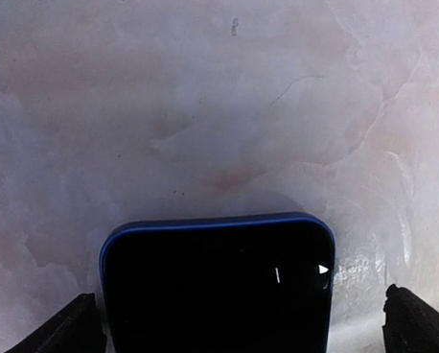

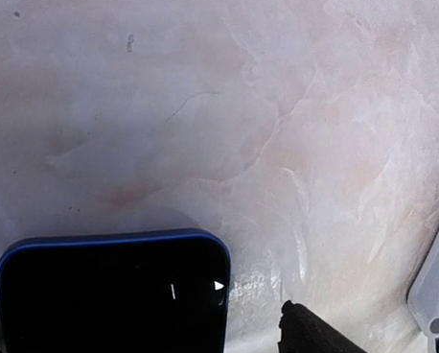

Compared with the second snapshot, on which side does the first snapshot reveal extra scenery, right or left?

left

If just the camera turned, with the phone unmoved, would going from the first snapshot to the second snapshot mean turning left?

no

